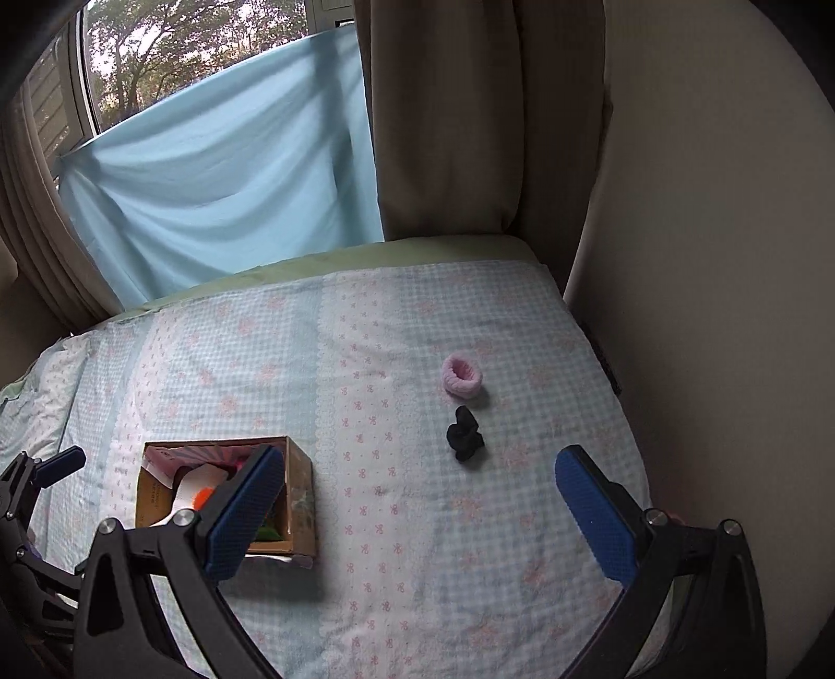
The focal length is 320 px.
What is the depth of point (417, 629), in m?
0.323
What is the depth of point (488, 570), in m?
0.371
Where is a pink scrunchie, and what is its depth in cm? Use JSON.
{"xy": [459, 373], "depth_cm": 54.1}
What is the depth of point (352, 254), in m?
0.808
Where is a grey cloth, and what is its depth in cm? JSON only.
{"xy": [485, 95], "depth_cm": 49.9}
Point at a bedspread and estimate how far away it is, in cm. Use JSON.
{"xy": [448, 569], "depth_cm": 38.0}
